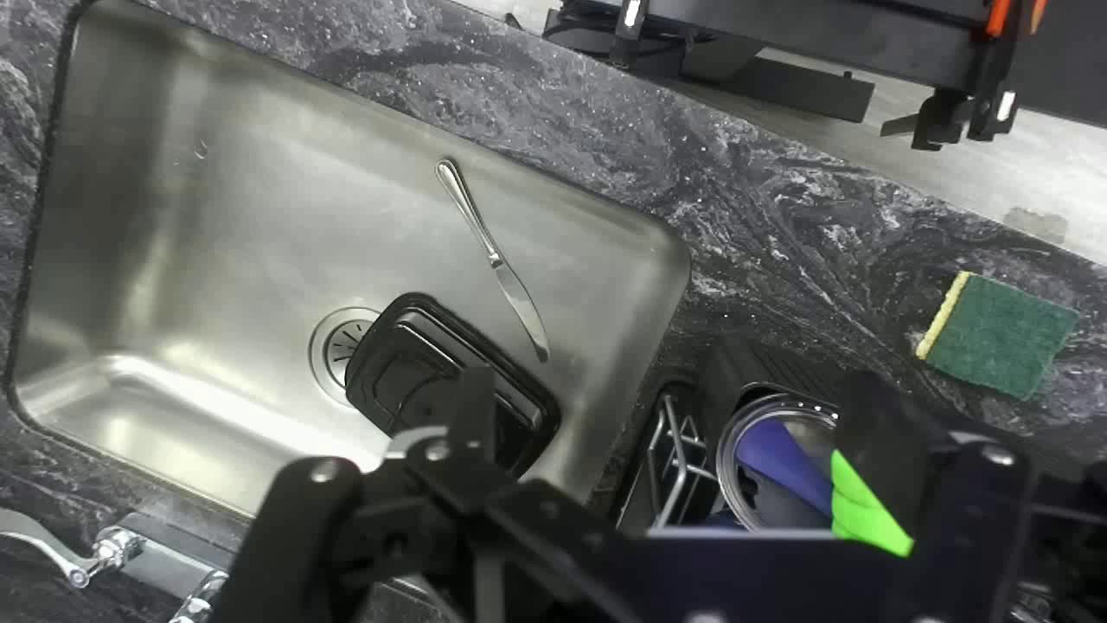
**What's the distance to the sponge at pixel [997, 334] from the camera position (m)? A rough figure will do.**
around 0.46 m

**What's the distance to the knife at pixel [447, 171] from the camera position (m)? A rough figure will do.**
around 0.63 m

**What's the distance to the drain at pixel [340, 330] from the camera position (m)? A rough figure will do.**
around 0.68 m

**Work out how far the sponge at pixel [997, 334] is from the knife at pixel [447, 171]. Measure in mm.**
around 482 mm

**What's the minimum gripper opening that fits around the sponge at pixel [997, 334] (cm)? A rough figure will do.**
around 9 cm

